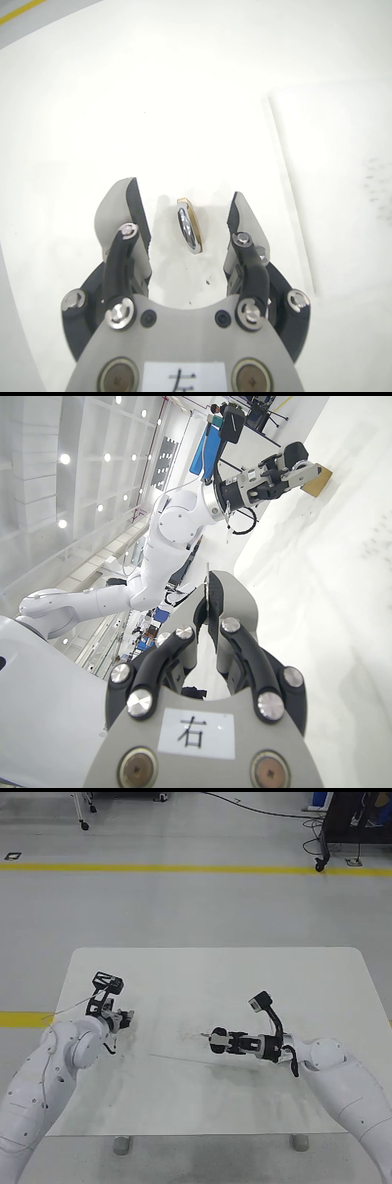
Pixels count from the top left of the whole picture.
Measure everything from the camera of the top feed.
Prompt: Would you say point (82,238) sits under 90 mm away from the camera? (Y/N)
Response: N

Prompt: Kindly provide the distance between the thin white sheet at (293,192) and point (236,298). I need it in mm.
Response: Roughly 133 mm

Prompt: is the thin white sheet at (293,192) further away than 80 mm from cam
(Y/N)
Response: Y

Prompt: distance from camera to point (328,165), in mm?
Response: Roughly 168 mm

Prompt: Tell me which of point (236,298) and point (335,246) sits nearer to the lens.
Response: Point (236,298)

